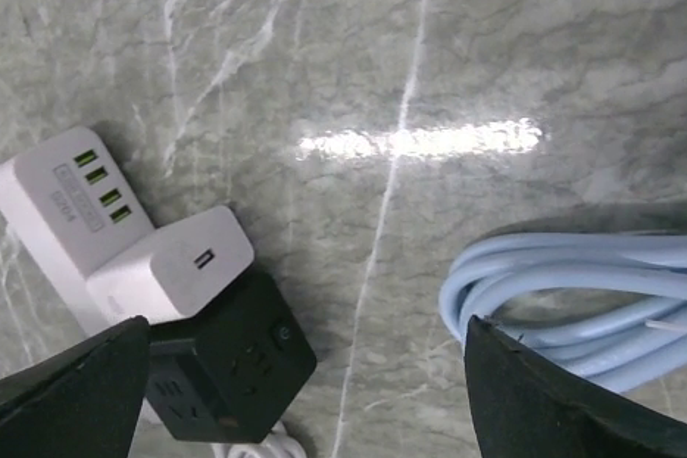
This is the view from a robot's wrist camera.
How far ahead of your fingertips is the white plastic USB socket strip, counting only the way the gripper faces?
a. 2.3 cm
b. 4.1 cm
c. 7.4 cm
d. 1.3 cm
Answer: c
If I wanted my jaws lined up with the white plastic USB socket strip, how far would I slide sideways?
a. right by 8.4 cm
b. left by 8.4 cm
Answer: b
